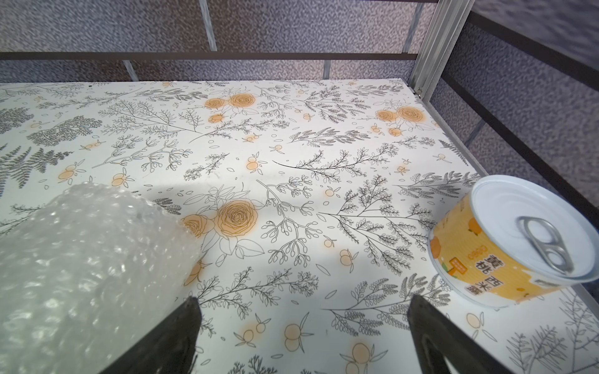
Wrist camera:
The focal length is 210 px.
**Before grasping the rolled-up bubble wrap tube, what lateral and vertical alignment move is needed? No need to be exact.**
Left: 4 inches, up: 0 inches.

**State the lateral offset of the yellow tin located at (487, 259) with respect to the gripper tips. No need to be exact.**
Right: 5 inches.

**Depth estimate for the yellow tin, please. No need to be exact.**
~5 inches.

